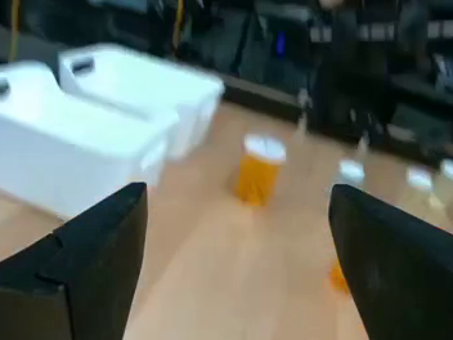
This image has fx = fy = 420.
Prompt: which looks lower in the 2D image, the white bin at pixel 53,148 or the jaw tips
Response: The jaw tips

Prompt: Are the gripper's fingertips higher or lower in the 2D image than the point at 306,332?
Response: Higher

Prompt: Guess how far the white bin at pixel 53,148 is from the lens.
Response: Roughly 13.6 inches

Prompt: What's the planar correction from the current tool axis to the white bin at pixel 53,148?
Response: Left by 5.3 inches; down by 2.9 inches

